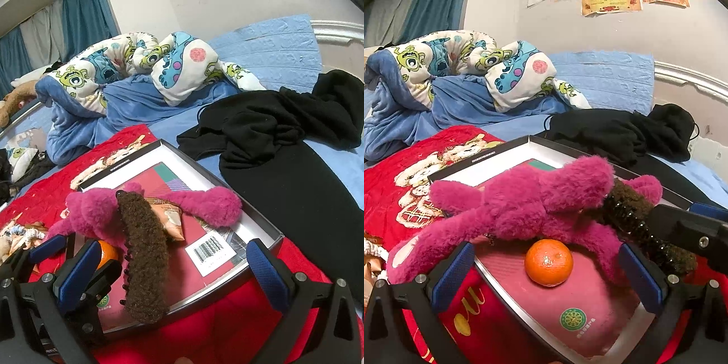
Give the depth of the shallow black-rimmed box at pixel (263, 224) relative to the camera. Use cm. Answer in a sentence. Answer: The camera sees the shallow black-rimmed box at pixel (263, 224) at a depth of 13.5 cm.
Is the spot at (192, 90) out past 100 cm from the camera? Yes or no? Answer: No.
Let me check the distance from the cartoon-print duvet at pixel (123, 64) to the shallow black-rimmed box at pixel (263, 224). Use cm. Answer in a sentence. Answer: As the crow flies, the cartoon-print duvet at pixel (123, 64) to the shallow black-rimmed box at pixel (263, 224) is 118.9 cm.
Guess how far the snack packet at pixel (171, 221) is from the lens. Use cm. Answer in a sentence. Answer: From where the picture was taken, the snack packet at pixel (171, 221) is about 17.3 cm away.
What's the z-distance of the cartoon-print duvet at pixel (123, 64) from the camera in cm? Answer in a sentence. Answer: In this image, the depth of the cartoon-print duvet at pixel (123, 64) is roughly 88.7 cm.
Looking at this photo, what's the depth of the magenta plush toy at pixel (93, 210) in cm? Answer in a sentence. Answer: From the lens, the magenta plush toy at pixel (93, 210) is about 13.4 cm away.
